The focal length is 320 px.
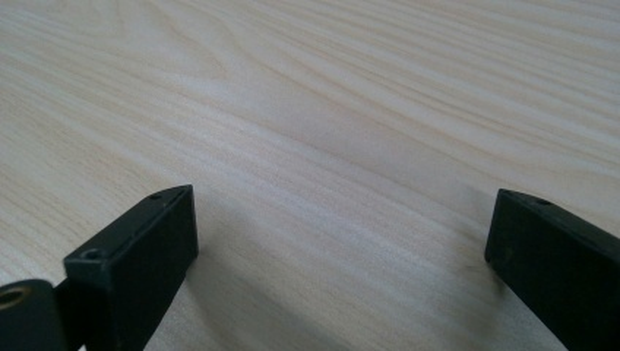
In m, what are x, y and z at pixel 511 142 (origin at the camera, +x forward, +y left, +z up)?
(0.118, -0.075, 0.012)

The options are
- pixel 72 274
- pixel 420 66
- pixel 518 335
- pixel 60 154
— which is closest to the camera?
pixel 72 274

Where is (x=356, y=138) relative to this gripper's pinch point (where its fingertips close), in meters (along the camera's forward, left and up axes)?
(0.007, -0.009, 0.020)

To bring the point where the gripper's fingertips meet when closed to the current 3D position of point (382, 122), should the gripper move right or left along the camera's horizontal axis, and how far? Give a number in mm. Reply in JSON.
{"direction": "right", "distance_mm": 19}

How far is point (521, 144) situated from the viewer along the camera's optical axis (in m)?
0.118

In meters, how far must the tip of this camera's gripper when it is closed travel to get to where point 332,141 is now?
0.020

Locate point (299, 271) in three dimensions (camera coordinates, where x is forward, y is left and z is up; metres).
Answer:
(0.096, 0.003, -0.029)

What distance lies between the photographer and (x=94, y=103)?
0.126 meters

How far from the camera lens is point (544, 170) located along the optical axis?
0.369ft

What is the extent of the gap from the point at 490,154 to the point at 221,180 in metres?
0.097

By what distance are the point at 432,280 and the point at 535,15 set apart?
14.2cm

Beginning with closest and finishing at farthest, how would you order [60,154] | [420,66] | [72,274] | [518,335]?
[72,274]
[518,335]
[60,154]
[420,66]

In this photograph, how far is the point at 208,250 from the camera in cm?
9.9

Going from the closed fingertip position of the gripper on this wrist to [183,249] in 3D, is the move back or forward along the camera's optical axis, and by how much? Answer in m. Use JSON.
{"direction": "back", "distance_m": 0.036}

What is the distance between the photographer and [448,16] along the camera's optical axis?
0.497ft

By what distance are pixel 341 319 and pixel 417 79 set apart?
9.9 centimetres

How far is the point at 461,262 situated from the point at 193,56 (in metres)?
0.132

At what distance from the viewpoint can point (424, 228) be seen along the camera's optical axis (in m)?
0.103

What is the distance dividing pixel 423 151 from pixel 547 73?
0.233 ft

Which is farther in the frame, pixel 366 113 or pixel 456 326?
pixel 366 113

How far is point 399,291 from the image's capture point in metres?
0.093

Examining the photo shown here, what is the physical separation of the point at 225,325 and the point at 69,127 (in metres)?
0.096

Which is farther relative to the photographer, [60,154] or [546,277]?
[60,154]

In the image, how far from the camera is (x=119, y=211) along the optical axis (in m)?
0.104

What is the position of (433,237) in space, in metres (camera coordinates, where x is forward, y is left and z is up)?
(0.101, -0.040, -0.020)

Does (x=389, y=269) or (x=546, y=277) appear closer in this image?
(x=546, y=277)

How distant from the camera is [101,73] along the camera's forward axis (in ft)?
0.436
